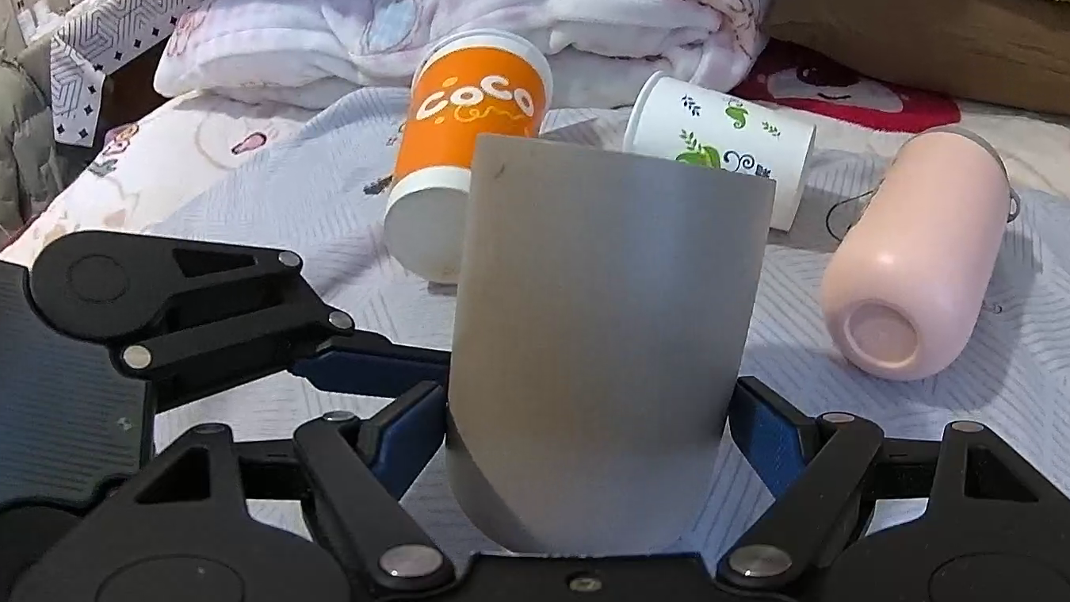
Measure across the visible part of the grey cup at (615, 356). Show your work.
Physical size ≈ 5.9 cm
Endpoints: (453, 334), (737, 374)
Size in pixels = √((737 - 453)² + (374 - 334)²) = 287 px
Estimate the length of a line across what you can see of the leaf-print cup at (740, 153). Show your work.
Physical size ≈ 8.1 cm
Endpoints: (631, 108), (802, 179)
Size in pixels = √((802 - 631)² + (179 - 108)²) = 185 px
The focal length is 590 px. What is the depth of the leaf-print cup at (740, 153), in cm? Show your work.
Distance = focal length · physical size / size in pixels = 590 · 8.1 / 185 = 25.8 cm
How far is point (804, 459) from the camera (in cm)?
9.4
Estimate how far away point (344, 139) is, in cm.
41.7
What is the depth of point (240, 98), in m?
0.541
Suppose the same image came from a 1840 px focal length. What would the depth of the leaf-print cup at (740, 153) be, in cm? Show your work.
Distance = focal length · physical size / size in pixels = 1840 · 8.1 / 185 = 80.6 cm
